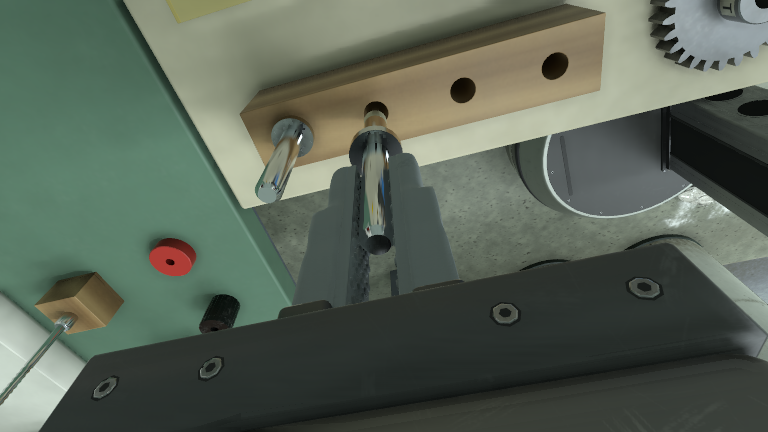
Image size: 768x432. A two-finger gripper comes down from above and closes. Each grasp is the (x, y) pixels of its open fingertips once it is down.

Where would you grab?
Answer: [[143, 238], [206, 269]]

